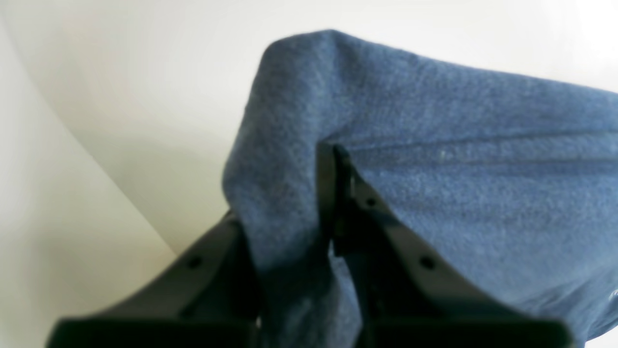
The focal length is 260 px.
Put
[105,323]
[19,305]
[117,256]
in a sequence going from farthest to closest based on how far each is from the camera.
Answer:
[117,256]
[19,305]
[105,323]

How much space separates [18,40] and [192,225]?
1.387ft

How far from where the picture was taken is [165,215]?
1.909 ft

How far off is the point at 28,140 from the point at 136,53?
21.6 cm

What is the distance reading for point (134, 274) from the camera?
20.97 inches

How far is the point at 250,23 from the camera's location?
402 mm

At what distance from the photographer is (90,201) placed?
0.474m

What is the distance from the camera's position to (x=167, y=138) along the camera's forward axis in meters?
0.480

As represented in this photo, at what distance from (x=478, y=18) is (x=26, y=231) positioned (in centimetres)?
76.2

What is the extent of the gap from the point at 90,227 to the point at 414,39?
647mm

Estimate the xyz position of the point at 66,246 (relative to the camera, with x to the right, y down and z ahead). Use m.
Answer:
(-0.406, 0.114, 0.424)

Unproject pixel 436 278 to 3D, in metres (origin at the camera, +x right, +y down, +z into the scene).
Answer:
(0.028, 0.023, 0.059)

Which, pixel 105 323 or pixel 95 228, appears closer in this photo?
pixel 105 323

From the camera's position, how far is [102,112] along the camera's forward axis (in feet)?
1.450

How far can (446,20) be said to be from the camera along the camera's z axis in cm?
41.2

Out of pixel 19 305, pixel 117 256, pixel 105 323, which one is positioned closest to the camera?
pixel 105 323

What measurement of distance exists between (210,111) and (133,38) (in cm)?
15.1

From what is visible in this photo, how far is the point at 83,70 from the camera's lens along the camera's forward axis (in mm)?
409

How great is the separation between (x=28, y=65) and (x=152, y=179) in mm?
253

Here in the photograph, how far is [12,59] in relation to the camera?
1.287 feet

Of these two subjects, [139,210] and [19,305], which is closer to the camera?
[19,305]

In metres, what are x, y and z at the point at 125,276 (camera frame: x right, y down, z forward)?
(-0.372, 0.196, 0.514)
